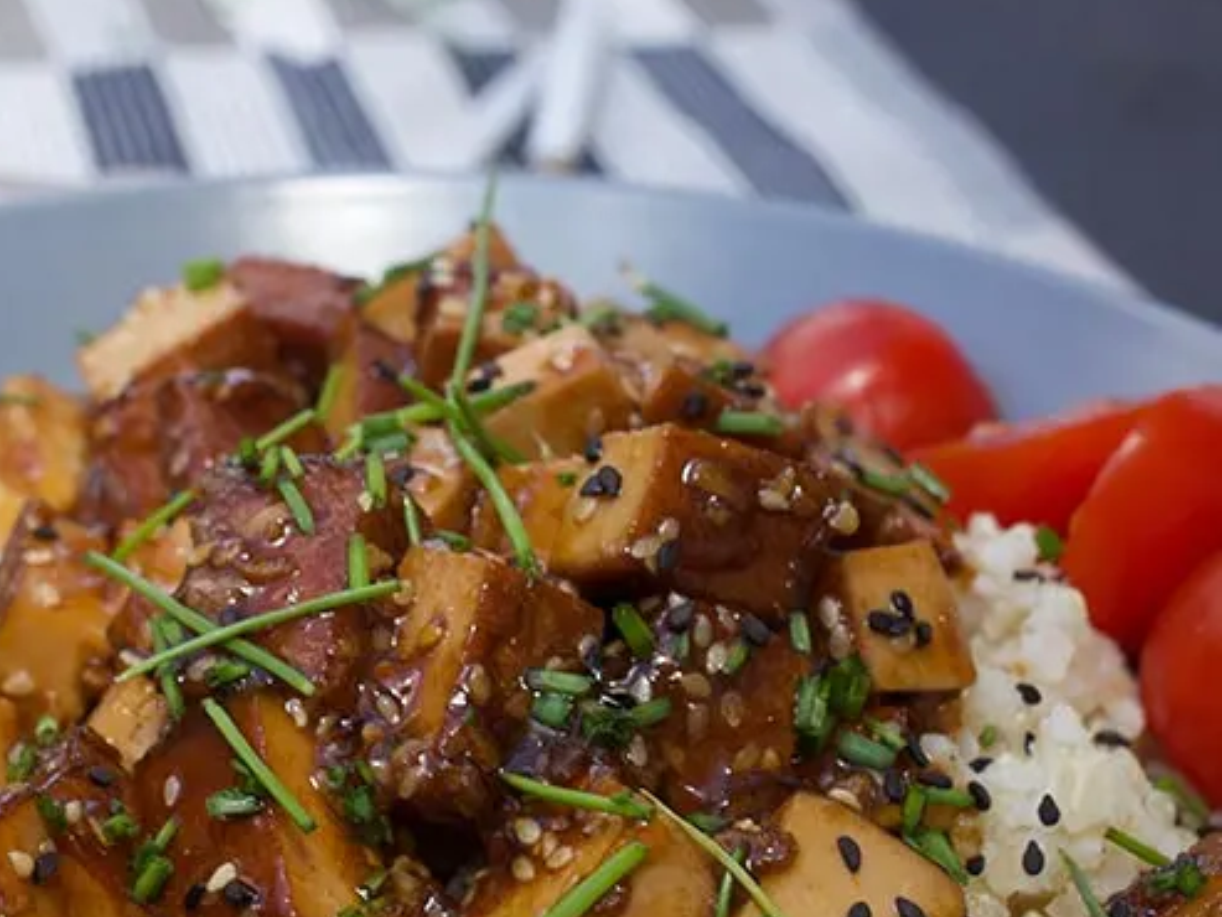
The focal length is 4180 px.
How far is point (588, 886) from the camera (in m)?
0.400
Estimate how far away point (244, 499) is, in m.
0.432
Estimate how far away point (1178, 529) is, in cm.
44.6
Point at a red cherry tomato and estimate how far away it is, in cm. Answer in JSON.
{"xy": [878, 370], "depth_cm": 48.2}
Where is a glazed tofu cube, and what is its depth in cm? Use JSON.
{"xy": [677, 516], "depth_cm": 42.1}
